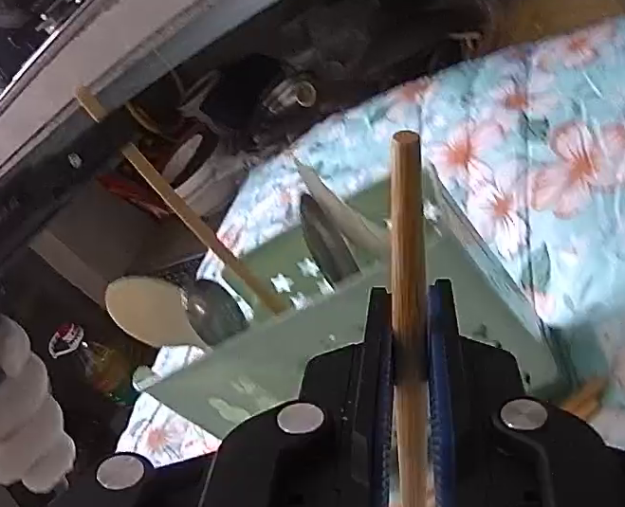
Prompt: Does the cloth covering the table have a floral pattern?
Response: Yes, the cloth is printed with flowers.

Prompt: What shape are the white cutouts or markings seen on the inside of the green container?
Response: They are star-shaped.

Prompt: Find out if the spot at pixel (94, 90) is farther than 0.4 metres from the camera
Response: yep

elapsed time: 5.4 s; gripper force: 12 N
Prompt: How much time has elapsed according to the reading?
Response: The elapsed time is 5.4 s.

Prompt: Okay, the pale green utensil basket at pixel (321, 334) versus the spot at pixel (376, 343): which one's closer to the camera?
Response: the spot at pixel (376, 343)

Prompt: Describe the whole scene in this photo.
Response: A black gripper holds a wooden stick upright in front of a pale green container with several utensils in it. The container sits on a light blue cloth with pinkish-orange flowers. The background is dark and cluttered, with a bottle off to the left.

Prompt: how far between the spot at pixel (384, 259) and the pale green utensil basket at pixel (321, 334)
Use m.
Response: 0.047 metres

